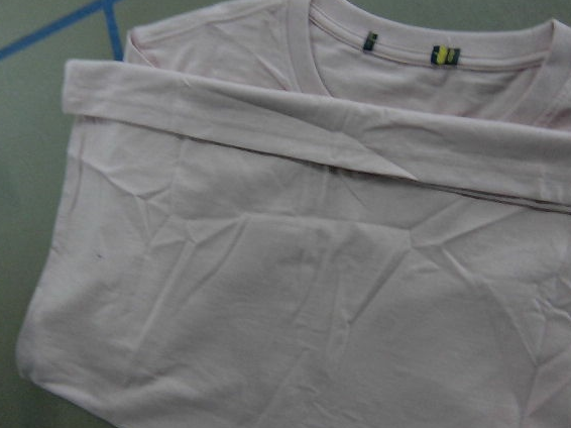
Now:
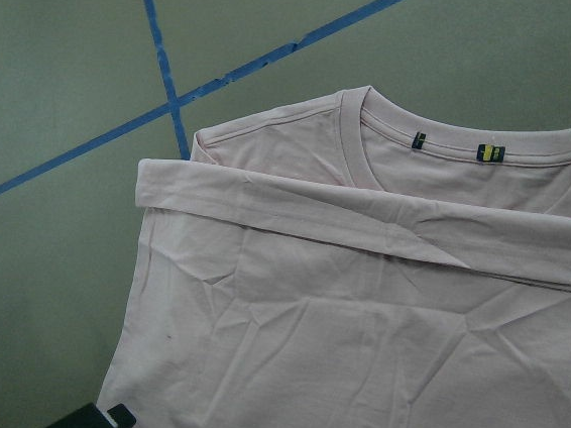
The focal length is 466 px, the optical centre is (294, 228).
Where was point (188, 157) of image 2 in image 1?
[121, 59]
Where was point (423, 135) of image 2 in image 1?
[374, 36]
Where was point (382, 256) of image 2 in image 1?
[327, 168]
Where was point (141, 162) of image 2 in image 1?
[69, 63]
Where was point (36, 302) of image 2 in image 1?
out of view
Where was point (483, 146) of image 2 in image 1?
[438, 48]
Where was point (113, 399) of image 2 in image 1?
[40, 323]
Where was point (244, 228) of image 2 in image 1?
[181, 138]
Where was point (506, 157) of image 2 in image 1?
[461, 61]
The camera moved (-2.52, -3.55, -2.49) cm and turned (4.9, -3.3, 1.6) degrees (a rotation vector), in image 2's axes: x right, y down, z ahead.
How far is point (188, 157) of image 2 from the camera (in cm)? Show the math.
In image 1: (121, 59)
Lens distortion: small
Corrected for the turn = (121, 59) rotated by (-4.9, 3.3, -1.6) degrees = (151, 110)
Disparity in y = 110 - 157 = -47 px
Pixels from centre = 110 - 228 = -118 px
Depth = (focal length × move down - pixels from centre × move ahead) / disparity = (466 × (-3.55) - (-118) × (-2.49)) / (-47) = (-1654.3 - 293.82) / (-47) = -1948.12 / (-47) = 41.4 cm
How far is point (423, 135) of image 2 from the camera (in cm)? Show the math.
In image 1: (374, 36)
Lens distortion: small
Corrected for the turn = (374, 36) rotated by (-4.9, 3.3, -1.6) degrees = (394, 77)
Disparity in y = 77 - 135 = -58 px
Pixels from centre = 77 - 228 = -151 px
Depth = (focal length × move down - pixels from centre × move ahead) / disparity = (466 × (-3.55) - (-151) × (-2.49)) / (-58) = (-1654.3 - 375.99) / (-58) = -2030.29 / (-58) = 35.0 cm
